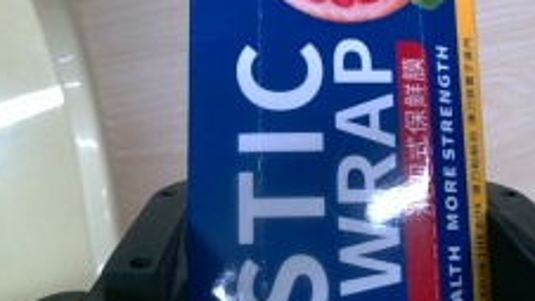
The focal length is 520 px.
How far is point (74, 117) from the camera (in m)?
0.177
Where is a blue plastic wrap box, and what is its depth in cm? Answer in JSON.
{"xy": [325, 195], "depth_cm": 8.6}
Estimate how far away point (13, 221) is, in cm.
30.3
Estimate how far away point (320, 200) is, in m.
0.086
